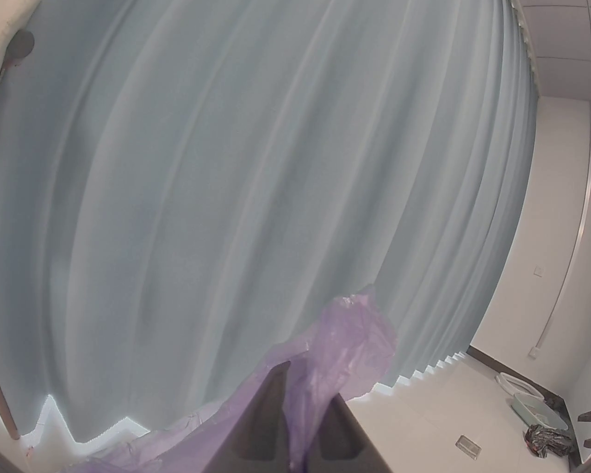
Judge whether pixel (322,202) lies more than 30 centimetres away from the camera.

yes

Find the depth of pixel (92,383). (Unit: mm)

About 310 millimetres.

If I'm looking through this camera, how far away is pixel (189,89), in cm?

I'd say 31.8 centimetres.

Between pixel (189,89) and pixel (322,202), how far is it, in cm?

It's about 30.2 centimetres.

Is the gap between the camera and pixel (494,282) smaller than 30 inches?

no

